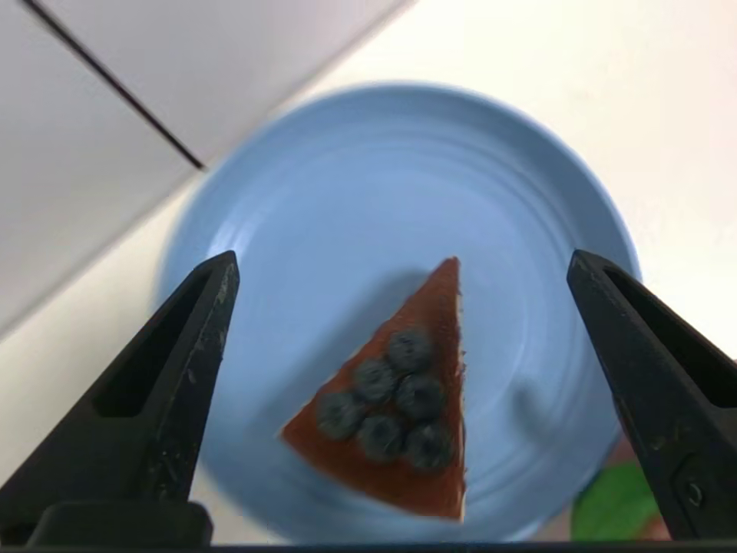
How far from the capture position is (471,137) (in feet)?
0.78

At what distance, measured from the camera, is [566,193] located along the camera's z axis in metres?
0.22

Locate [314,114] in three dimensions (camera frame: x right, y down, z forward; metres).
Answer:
(-0.027, -0.081, 0.248)

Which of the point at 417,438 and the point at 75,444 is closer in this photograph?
the point at 75,444

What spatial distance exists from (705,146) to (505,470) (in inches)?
6.99

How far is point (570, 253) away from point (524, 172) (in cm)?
4.3

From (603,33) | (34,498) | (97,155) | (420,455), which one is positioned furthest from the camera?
(603,33)

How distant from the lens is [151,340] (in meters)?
0.09

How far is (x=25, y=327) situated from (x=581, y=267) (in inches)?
10.82

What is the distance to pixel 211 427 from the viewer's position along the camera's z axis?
0.22 metres

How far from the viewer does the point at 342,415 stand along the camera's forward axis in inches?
7.06

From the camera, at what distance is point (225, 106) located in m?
0.24

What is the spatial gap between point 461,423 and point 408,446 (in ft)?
0.07

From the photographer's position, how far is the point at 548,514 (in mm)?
184

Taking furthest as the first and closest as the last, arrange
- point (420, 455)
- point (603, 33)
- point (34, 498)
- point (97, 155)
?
point (603, 33)
point (97, 155)
point (420, 455)
point (34, 498)

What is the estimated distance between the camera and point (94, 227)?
0.25m

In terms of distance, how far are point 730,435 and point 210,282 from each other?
3.78 inches

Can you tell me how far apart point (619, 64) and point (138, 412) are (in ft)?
0.88

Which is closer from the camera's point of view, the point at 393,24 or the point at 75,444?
the point at 75,444

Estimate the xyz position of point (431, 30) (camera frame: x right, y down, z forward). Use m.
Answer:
(0.034, -0.133, 0.269)

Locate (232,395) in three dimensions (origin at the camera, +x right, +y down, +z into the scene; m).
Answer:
(-0.063, 0.055, 0.227)

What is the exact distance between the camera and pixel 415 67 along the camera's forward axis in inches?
10.41

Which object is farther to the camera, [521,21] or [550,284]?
[521,21]
